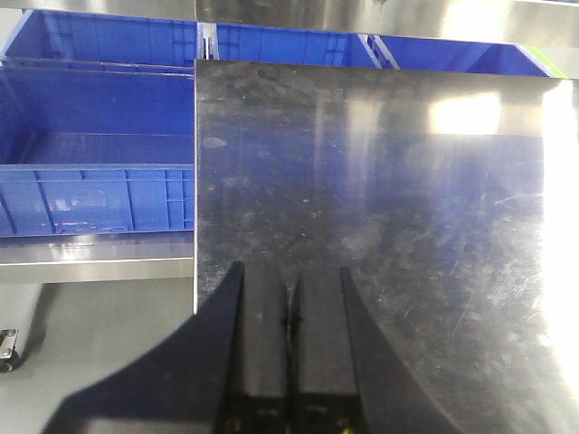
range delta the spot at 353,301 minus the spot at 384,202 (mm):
-290
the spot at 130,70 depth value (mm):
1064
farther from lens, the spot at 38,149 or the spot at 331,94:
spot at 38,149
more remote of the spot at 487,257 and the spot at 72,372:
spot at 72,372
